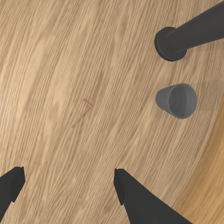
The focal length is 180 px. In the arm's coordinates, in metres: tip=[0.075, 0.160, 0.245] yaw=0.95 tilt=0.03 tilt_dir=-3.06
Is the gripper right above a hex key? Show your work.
Hex key: pixel (83, 113)
Going straight down, the gripper lands at: (78, 118)
Offset right in the image ≈ 0.011 m
Offset up in the image ≈ 0.013 m
Image right, in the arm's axes = (cos(yaw), sin(yaw)) = (cos(0.95), sin(0.95)) = (0.582, 0.813)
Image up, in the arm's axes = (-sin(yaw), cos(yaw)) = (-0.813, 0.582)
Move = offset right × image right + offset up × image up = 0.011 × (0.582, 0.813) + 0.013 × (-0.813, 0.582) = (-0.004, 0.017) m
Target = tip + move = (0.075, 0.160) + (-0.004, 0.017) = (0.071, 0.177) m
Distance to move = √((-0.004)² + 0.017²) = 0.017 m
Lined up (within 0.02 m)? 0.017 < 0.02, so yes
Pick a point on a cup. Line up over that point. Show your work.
Cup: pixel (177, 100)
Going straight down, the gripper lands at: (78, 118)
Offset right in the image ≈ 0.242 m
Offset up in the image ≈ 0.052 m
Image right, in the arm's axes = (cos(yaw), sin(yaw)) = (cos(0.95), sin(0.95)) = (0.582, 0.813)
Image up, in the arm's axes = (-sin(yaw), cos(yaw)) = (-0.813, 0.582)
Move = offset right × image right + offset up × image up = 0.242 × (0.582, 0.813) + 0.052 × (-0.813, 0.582) = (0.099, 0.227) m
Target = tip + move = (0.075, 0.160) + (0.099, 0.227) = (0.174, 0.387) m
Distance to move = √(0.099² + 0.227²) = 0.248 m
Lined up before the move (within 0.02 m)? 0.248 ≥ 0.02, so no
